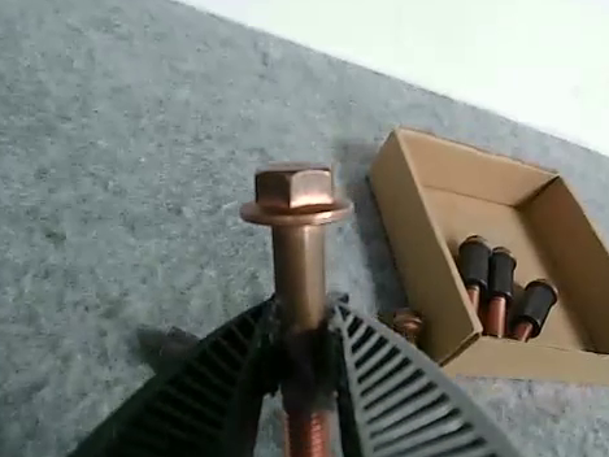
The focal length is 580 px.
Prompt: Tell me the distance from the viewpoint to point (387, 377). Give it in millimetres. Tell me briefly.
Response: Roughly 97 mm from the viewpoint.

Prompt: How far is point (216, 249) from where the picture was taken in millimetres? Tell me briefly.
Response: Close to 298 mm.

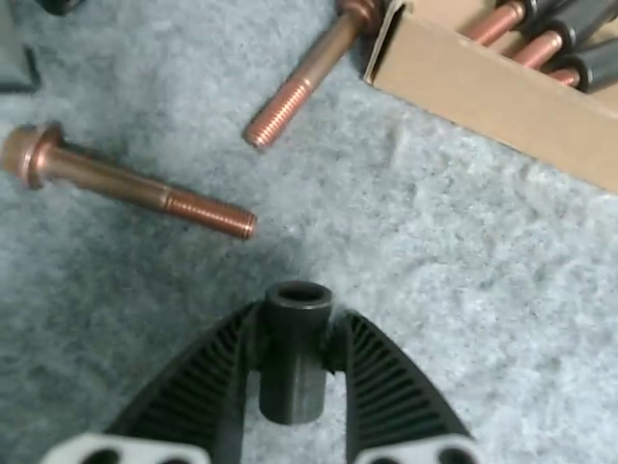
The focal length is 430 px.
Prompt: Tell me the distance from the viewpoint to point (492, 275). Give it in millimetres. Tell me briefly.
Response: Roughly 154 mm from the viewpoint.

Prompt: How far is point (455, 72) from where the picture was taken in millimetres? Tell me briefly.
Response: Close to 142 mm.

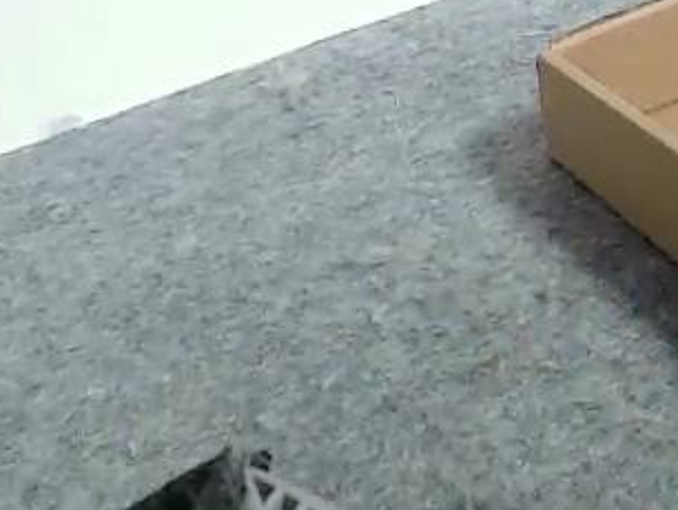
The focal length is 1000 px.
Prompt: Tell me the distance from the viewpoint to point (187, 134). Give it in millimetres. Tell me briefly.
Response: Roughly 425 mm from the viewpoint.

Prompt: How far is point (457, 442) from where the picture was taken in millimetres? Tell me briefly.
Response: Close to 264 mm.

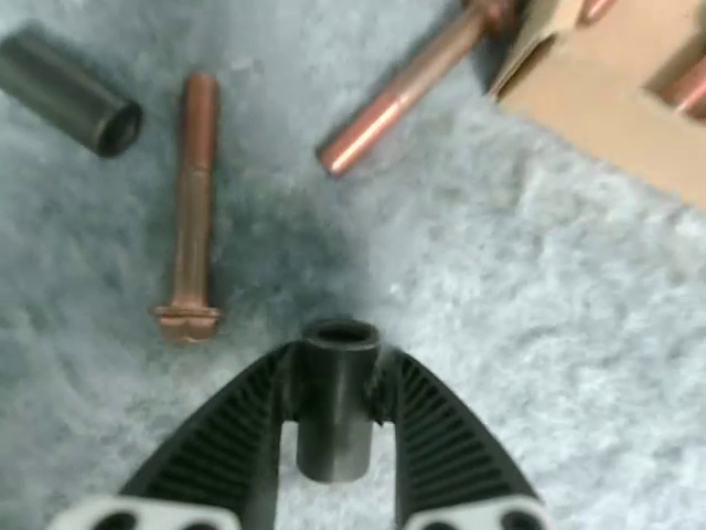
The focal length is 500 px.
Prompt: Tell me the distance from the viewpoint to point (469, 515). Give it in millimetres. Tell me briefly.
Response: Roughly 72 mm from the viewpoint.

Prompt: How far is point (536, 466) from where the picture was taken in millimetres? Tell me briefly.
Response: Close to 148 mm.

